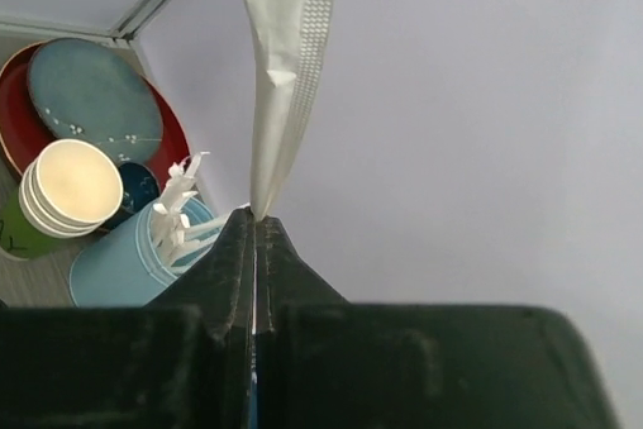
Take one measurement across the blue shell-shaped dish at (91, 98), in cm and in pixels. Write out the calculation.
Real size ≈ 20.4 cm
Edges: (29, 70), (162, 127)
Apparent size = √((162 − 29)² + (127 − 70)²) = 145 px
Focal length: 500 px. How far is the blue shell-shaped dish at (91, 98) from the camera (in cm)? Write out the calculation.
Depth = focal length × real size ÷ apparent size = 500 × 20.4 ÷ 145 = 70.3 cm
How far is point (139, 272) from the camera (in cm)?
49.6
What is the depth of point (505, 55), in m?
0.582
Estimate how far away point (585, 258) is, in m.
0.560
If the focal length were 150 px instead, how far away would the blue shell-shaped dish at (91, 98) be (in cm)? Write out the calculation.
Depth = focal length × real size ÷ apparent size = 150 × 20.4 ÷ 145 = 21.1 cm
